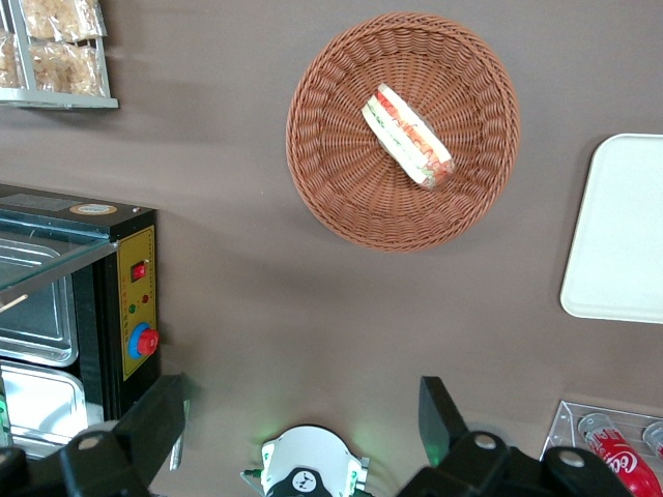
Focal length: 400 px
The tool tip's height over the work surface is 18in.
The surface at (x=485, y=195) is 2in above the work surface.
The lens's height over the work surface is 23in.
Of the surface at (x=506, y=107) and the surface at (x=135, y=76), the surface at (x=506, y=107) is higher.
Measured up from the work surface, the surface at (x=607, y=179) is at 0in.
